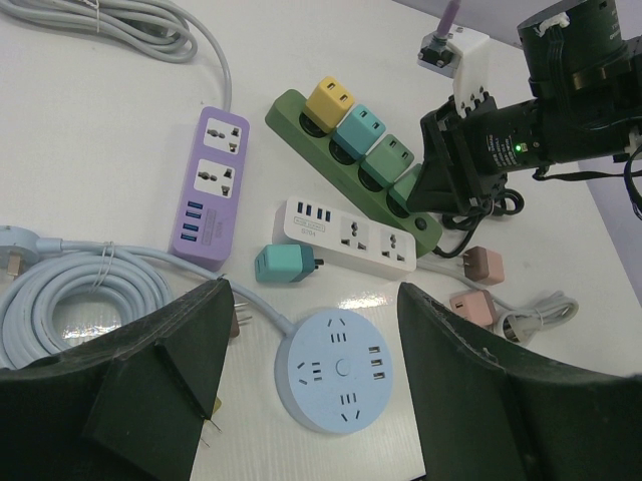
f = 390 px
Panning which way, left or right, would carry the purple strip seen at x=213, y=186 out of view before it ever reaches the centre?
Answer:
Right
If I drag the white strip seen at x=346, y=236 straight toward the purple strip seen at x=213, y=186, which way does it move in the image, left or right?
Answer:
Left
